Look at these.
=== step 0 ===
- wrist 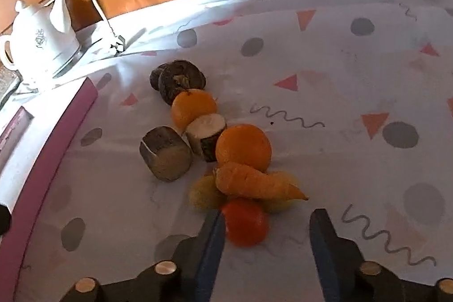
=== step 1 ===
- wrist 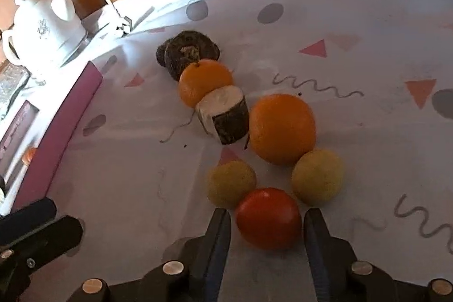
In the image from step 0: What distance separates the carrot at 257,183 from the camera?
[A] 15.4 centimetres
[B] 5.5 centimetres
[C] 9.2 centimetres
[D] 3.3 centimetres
A
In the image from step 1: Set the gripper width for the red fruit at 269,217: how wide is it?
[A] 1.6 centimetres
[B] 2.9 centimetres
B
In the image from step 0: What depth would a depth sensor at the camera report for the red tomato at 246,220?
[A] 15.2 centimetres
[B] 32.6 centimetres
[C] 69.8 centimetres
A
